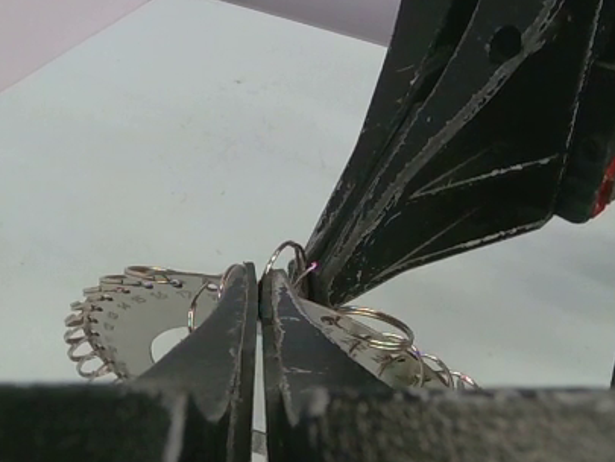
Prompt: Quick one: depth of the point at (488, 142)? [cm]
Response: 16.6

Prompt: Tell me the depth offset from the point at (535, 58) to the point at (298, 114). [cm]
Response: 51.8

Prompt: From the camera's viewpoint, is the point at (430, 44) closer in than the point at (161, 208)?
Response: Yes

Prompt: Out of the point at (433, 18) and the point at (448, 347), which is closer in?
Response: point at (433, 18)

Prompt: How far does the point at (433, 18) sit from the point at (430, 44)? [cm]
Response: 0.7

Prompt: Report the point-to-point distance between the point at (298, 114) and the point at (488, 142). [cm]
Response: 52.2

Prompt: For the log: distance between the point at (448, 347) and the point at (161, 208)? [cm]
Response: 28.8

